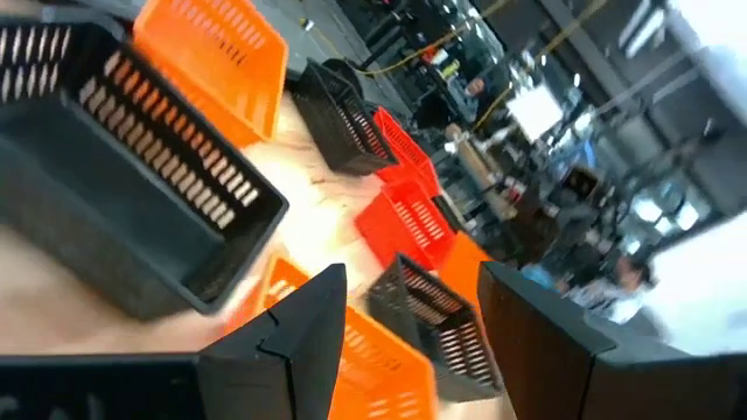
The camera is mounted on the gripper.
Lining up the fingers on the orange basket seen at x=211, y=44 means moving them one hundred seventy-two millimetres left and eighty-five millimetres up.
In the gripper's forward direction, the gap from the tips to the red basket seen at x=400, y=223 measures two hundred ninety-seven millimetres.
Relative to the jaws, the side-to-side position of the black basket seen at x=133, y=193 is one hundred sixty-one millimetres left.
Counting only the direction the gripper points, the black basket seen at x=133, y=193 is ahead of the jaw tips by one hundred twenty-six millimetres.
